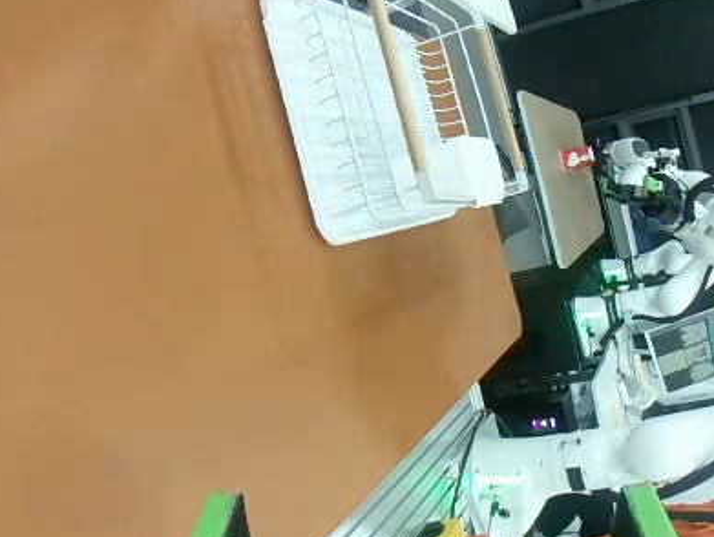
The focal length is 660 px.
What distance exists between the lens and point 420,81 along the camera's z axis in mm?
1067

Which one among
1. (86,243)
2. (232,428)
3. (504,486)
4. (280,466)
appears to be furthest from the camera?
(504,486)

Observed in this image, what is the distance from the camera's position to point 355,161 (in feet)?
2.53

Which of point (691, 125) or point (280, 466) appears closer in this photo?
point (280, 466)

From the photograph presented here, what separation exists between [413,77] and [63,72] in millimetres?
690

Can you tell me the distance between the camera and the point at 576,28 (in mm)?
4616

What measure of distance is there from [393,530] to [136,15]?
72.0cm

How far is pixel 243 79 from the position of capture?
0.65m

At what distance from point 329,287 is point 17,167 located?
0.38m

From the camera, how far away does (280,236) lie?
2.133 ft

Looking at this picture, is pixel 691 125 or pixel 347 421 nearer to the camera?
pixel 347 421

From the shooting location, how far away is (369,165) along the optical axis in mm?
846

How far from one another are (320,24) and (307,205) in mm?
234

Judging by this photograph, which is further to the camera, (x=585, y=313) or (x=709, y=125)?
(x=709, y=125)

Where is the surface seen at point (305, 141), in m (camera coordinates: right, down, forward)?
(-0.056, -0.137, 0.708)

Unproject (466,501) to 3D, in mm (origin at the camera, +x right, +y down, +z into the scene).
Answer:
(184, 399, 1076)

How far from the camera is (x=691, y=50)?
168.03 inches

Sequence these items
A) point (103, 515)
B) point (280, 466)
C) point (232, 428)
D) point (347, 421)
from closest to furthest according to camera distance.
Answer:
point (103, 515) < point (232, 428) < point (280, 466) < point (347, 421)

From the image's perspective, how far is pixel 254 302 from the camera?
1.950 feet

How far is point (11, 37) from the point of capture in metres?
0.41

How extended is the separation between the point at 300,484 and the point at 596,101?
473.3 centimetres

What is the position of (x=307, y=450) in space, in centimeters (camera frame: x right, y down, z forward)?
(-4.8, 17.0, 60.8)

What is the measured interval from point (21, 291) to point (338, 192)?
1.417 feet
